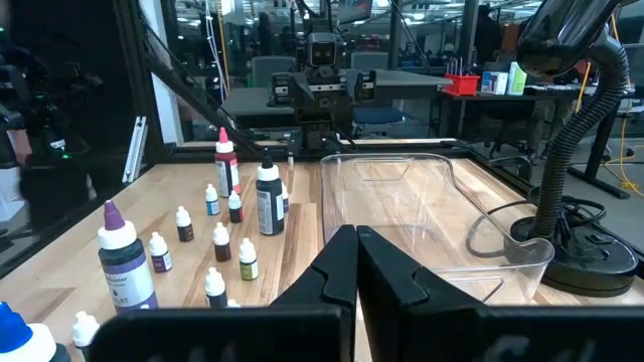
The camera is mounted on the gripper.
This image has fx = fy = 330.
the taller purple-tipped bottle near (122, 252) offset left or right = 19.1 centimeters left
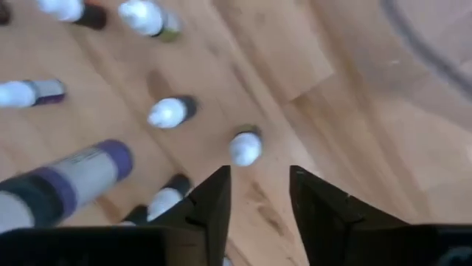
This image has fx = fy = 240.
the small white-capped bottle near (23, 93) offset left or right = 15.2 centimeters left
